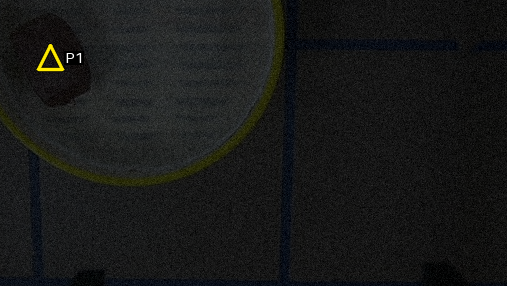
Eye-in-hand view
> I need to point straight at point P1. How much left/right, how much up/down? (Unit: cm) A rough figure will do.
left 13, up 6
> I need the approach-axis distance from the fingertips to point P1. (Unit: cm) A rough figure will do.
20
